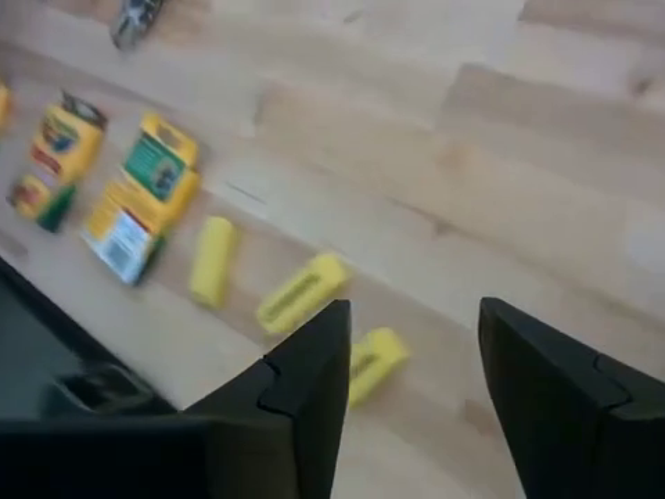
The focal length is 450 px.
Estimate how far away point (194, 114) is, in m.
0.338
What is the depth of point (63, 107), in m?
0.394
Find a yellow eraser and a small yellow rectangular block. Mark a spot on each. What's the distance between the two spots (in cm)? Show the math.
Yellow eraser: pixel (288, 305), depth ≈ 26.7 cm
Small yellow rectangular block: pixel (380, 352), depth ≈ 24.4 cm
Difference across the image ≈ 5.8 cm
Depth difference = 26.7 − 24.4 = 2.3 cm
Straight-line distance = √(difference across the image² + depth difference²) = √(5.8² + 2.3²) = 6.2 cm
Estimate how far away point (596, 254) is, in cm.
22.0
